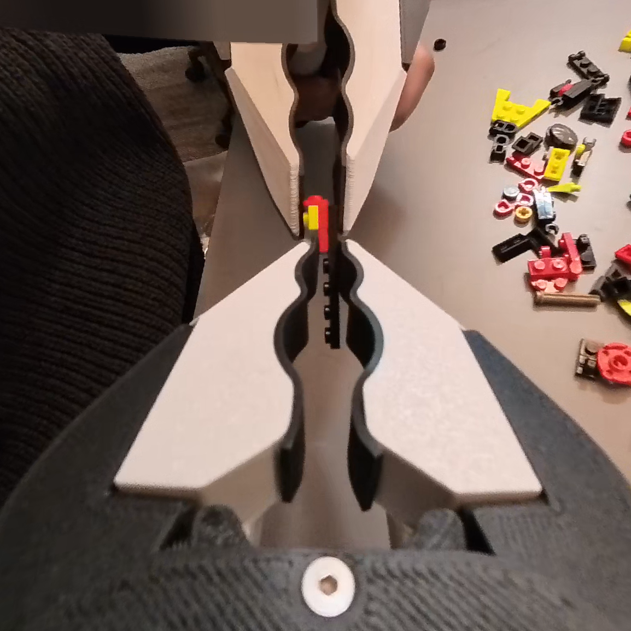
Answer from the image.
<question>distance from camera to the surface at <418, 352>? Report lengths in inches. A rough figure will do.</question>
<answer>~3 in.</answer>
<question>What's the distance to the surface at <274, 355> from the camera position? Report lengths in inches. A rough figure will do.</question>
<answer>~3 in.</answer>
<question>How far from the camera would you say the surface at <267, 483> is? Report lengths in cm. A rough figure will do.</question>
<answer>~7 cm.</answer>
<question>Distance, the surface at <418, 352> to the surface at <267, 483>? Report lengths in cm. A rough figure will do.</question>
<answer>~4 cm.</answer>
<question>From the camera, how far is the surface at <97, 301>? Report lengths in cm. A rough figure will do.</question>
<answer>~21 cm.</answer>
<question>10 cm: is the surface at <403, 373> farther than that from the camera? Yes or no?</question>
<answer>No.</answer>
